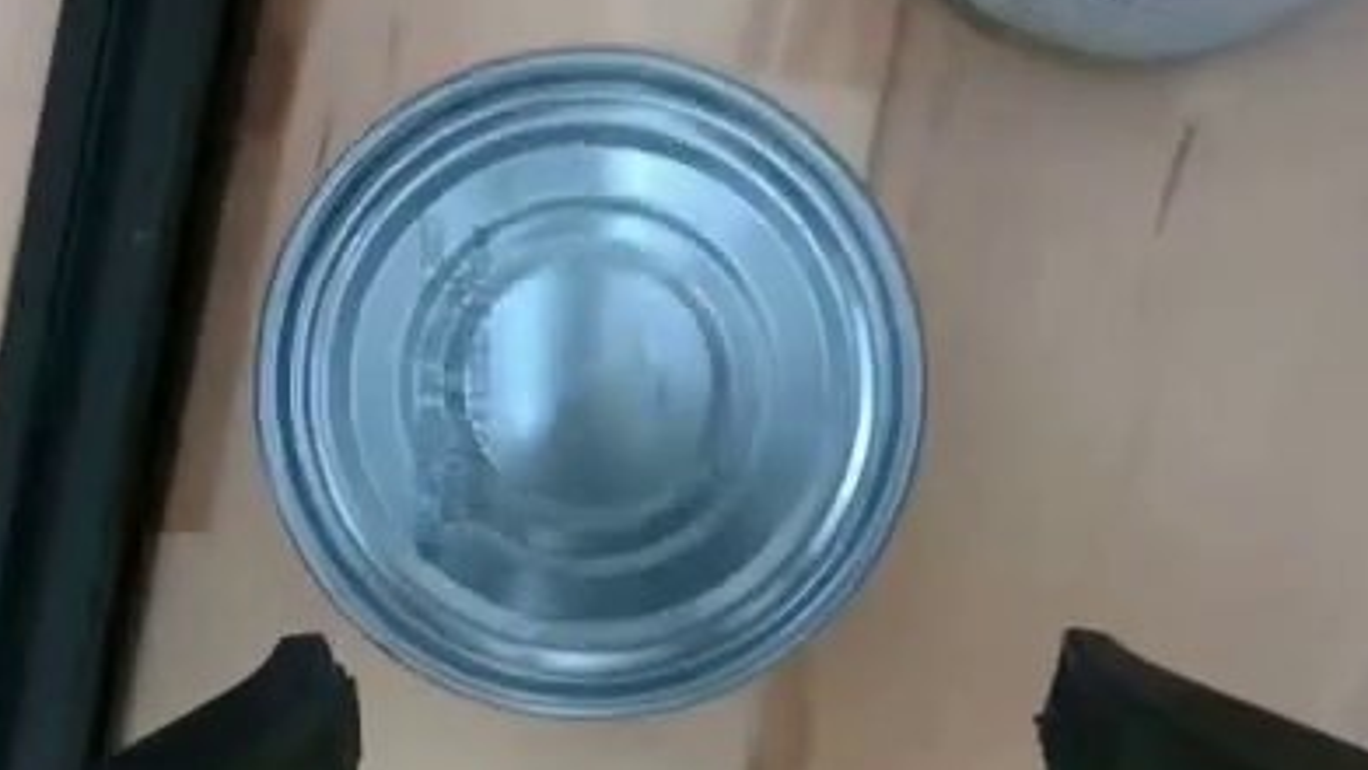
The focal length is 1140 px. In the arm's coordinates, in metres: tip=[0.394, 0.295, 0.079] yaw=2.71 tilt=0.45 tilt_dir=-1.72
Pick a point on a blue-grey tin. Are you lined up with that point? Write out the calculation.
Blue-grey tin: at (589, 379)
Spot straight below the gripper: (713, 675)
Gap right in the image: about -0.014 m
Gap up in the image: about 0.036 m
Image right, in the arm's axes = (cos(yaw), sin(yaw)) = (cos(2.71), sin(2.71)) = (-0.908, 0.418)
Image up, in the arm's axes = (-sin(yaw), cos(yaw)) = (-0.418, -0.908)
Move = gap right * image right + gap up * image up = -0.014 * (-0.908, 0.418) + 0.036 * (-0.418, -0.908) = (-0.002, -0.039) m
Goal = tip + move = (0.394, 0.295) + (-0.002, -0.039) = (0.392, 0.256) m
Length of the move = sqrt((-0.002)^2 + (-0.039)^2) = 0.039 m
Lined up (within 0.02 m)? 0.039 >= 0.02, so no
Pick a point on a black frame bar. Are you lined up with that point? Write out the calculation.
Black frame bar: at (134, 316)
Spot straight below the gripper: (713, 675)
Gap right in the image: about -0.084 m
Gap up in the image: about 0.051 m
Image right, in the arm's axes = (cos(yaw), sin(yaw)) = (cos(2.71), sin(2.71)) = (-0.908, 0.418)
Image up, in the arm's axes = (-sin(yaw), cos(yaw)) = (-0.418, -0.908)
Move = gap right * image right + gap up * image up = -0.084 * (-0.908, 0.418) + 0.051 * (-0.418, -0.908) = (0.055, -0.081) m
Goal = tip + move = (0.394, 0.295) + (0.055, -0.081) = (0.449, 0.214) m
Length of the move = sqrt(0.055^2 + (-0.081)^2) = 0.098 m
Lined up (within 0.02 m)? 0.098 >= 0.02, so no
